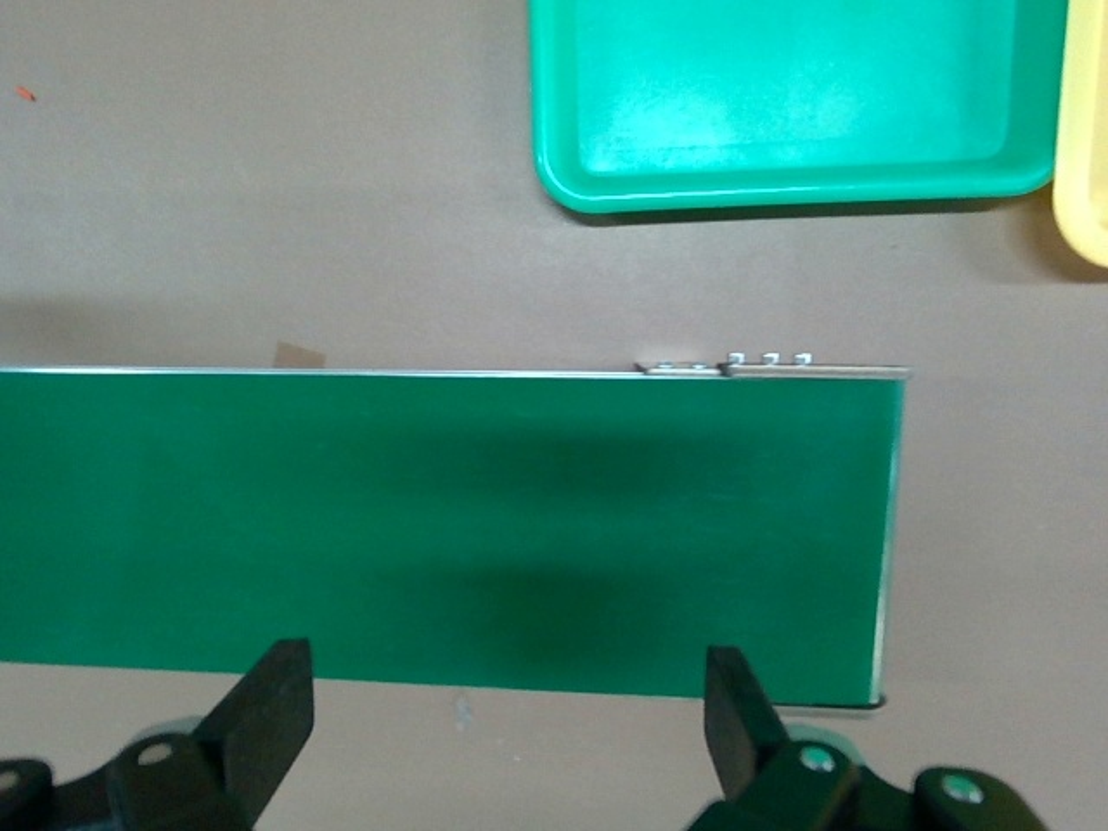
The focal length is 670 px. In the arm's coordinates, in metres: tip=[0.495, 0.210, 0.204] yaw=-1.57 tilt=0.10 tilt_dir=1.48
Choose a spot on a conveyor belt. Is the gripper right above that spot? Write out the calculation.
Conveyor belt: at (450, 518)
Where the gripper would land: (562, 518)
Error right in the image ≈ -0.051 m
Error up in the image ≈ -0.001 m
Image right, in the arm's axes = (cos(yaw), sin(yaw)) = (cos(-1.57), sin(-1.57)) = (0.001, -1.000)
Image up, in the arm's axes = (-sin(yaw), cos(yaw)) = (1.000, 0.001)
Move = error right * image right + error up * image up = -0.051 * (0.001, -1.000) + (-0.001) * (1.000, 0.001) = (-0.001, 0.051) m
New position = tip + move = (0.495, 0.210) + (-0.001, 0.051) = (0.494, 0.261) m
Distance to move = sqrt((-0.001)^2 + 0.051^2) = 0.051 m
Lined up (within 0.02 m)? 0.051 >= 0.02, so no
